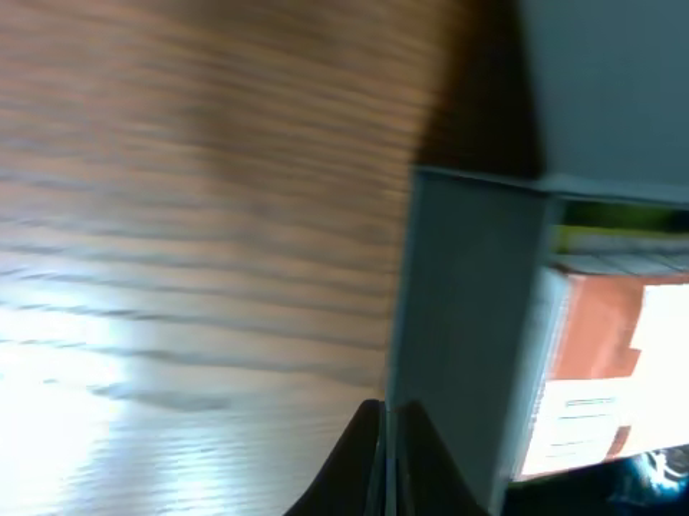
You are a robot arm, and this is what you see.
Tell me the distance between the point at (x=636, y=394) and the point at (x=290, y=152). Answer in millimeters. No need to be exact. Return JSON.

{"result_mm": 144}

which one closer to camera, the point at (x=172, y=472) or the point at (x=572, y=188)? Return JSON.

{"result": "point at (x=572, y=188)"}

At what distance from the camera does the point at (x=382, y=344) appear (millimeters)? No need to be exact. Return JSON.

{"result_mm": 209}

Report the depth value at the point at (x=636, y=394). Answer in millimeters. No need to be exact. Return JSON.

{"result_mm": 141}

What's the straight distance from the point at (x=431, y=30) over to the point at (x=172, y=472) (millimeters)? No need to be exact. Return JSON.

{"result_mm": 204}

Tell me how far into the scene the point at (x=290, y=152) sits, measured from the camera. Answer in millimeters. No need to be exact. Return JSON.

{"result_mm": 175}

